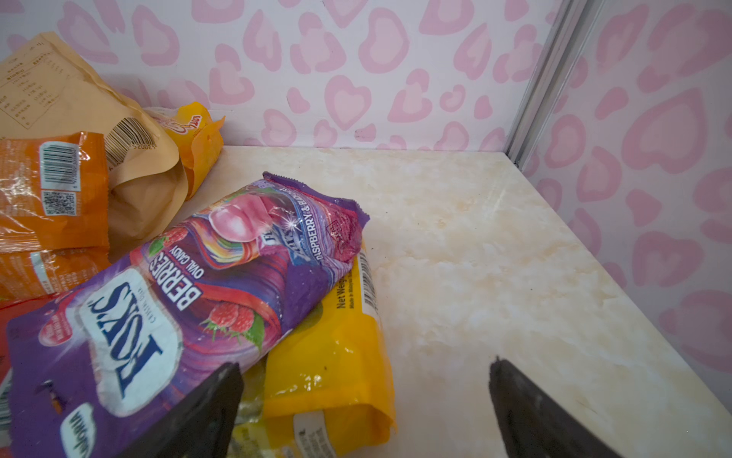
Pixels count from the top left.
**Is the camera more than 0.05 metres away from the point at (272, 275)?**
Yes

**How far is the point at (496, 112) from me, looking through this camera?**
About 0.42 metres.

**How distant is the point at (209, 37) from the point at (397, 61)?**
About 0.26 metres apart.

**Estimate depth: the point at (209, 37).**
The camera is 0.35 metres from the point at (209, 37).

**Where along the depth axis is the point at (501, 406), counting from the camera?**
Depth: 0.09 metres.

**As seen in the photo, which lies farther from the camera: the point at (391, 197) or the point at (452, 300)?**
The point at (391, 197), by depth.

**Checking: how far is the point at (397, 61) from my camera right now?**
It's about 0.37 metres away.

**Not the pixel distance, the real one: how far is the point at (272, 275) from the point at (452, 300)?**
The distance is about 0.16 metres.

